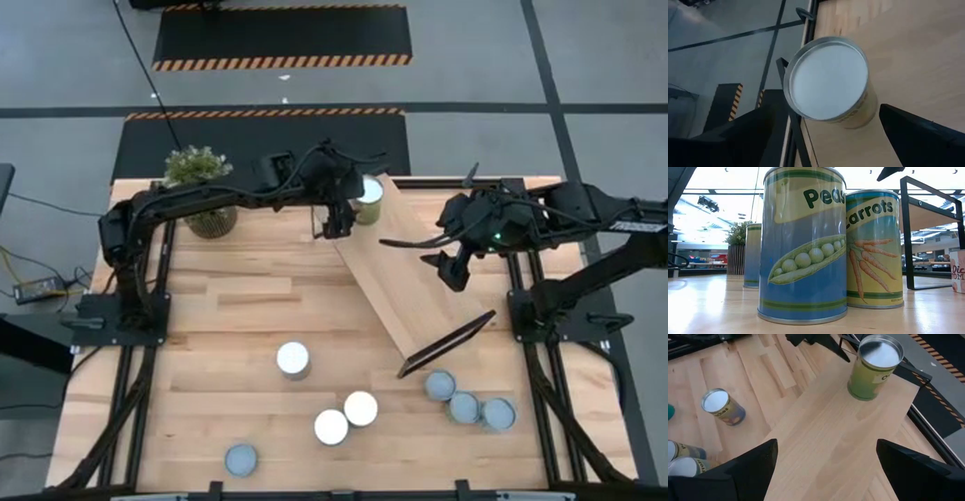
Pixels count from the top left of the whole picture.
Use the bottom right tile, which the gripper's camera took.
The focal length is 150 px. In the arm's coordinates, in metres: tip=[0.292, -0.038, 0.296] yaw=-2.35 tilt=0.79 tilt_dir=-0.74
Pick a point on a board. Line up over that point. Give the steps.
Board: pixel (835, 440)
Where the gripper would land: (824, 468)
Gap right in the picture: about 0.021 m
Gap up in the picture: about 0.050 m
Picture right, in the arm's axes = (cos(yaw), sin(yaw)) = (cos(-2.35), sin(-2.35)) = (-0.703, -0.711)
Picture up, in the arm's axes = (-sin(yaw), cos(yaw)) = (0.711, -0.703)
Move = gap right * picture right + gap up * picture up = 0.021 * (-0.703, -0.711) + 0.050 * (0.711, -0.703) = (0.021, -0.050) m
Target = tip + move = (0.292, -0.038) + (0.021, -0.050) = (0.313, -0.088) m
Length of the move = sqrt(0.021^2 + (-0.050)^2) = 0.054 m
Lined up already (within 0.02 m)? 0.054 >= 0.02, so no
